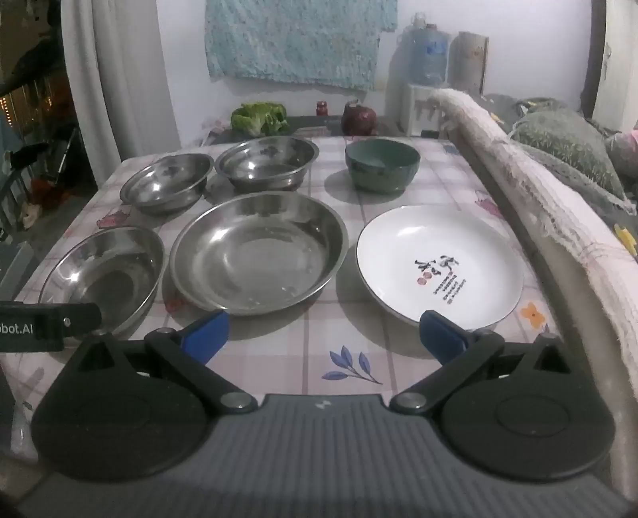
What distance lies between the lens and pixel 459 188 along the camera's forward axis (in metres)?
0.453

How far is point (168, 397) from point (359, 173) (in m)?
0.398

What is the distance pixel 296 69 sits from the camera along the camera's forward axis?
1.862 metres

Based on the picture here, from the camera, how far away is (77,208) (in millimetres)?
1417

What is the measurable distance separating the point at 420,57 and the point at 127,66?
1.817 meters

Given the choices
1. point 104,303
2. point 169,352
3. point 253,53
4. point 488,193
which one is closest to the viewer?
point 169,352

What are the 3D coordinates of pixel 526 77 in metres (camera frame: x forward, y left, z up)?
(1.618, -1.556, 1.262)

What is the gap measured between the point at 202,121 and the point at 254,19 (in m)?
0.840

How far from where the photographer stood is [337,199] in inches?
16.95

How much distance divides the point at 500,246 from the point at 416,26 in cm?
195.4

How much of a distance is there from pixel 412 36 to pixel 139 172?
1.896 metres

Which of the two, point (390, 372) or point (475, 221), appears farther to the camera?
point (475, 221)

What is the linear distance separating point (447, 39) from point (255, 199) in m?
1.890

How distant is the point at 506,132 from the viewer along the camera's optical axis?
1.819 feet

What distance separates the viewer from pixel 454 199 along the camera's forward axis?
0.428 m

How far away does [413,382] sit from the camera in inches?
8.69

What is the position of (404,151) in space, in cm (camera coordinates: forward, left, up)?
(45.2, -13.0, 14.7)

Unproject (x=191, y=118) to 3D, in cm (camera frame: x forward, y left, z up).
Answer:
(177.6, 89.7, 84.5)

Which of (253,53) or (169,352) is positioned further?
(253,53)

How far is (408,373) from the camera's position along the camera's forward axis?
228 mm

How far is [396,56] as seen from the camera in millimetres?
1760

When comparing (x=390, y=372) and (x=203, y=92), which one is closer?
(x=390, y=372)

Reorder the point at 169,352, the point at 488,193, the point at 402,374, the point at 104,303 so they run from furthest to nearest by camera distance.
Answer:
the point at 488,193 > the point at 104,303 > the point at 402,374 > the point at 169,352
